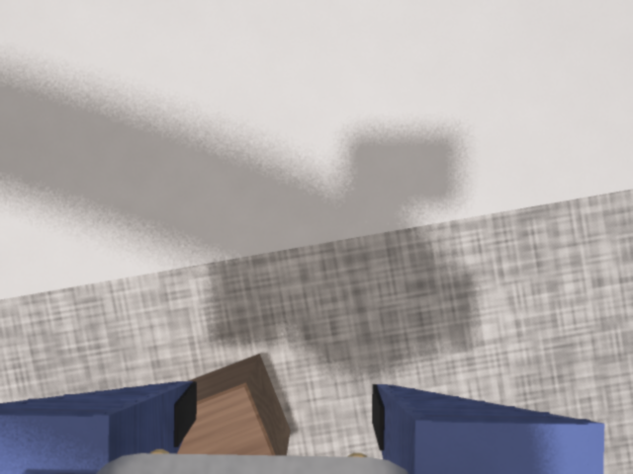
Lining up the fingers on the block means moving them 25 mm left and 29 mm down.
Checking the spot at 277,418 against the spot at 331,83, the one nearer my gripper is the spot at 277,418.
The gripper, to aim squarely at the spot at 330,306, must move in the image up.
